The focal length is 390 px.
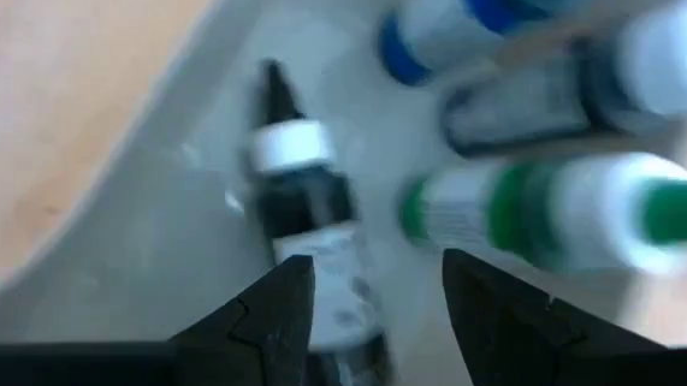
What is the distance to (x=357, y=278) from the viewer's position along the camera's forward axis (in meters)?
0.13

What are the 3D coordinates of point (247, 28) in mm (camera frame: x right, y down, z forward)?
(-38, -65, 156)

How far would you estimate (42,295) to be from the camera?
129 mm

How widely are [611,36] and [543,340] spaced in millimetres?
91

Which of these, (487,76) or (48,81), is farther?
(487,76)

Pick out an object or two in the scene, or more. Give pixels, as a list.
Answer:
- dark bottle (321, 257)

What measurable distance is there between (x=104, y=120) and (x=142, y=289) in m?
0.06

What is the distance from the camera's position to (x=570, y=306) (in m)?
0.07

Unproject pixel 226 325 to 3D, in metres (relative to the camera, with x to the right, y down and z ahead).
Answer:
(-0.019, 0.022, 0.064)

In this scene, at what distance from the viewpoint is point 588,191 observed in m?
0.09

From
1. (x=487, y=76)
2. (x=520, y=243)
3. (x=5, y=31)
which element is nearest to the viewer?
(x=520, y=243)

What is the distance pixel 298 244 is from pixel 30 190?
92mm

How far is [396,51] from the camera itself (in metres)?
0.16

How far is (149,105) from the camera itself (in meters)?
0.14

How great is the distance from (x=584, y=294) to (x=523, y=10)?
0.556 feet

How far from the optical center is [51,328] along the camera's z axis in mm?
130

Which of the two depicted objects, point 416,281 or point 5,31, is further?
point 416,281

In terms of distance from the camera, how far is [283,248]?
129 millimetres
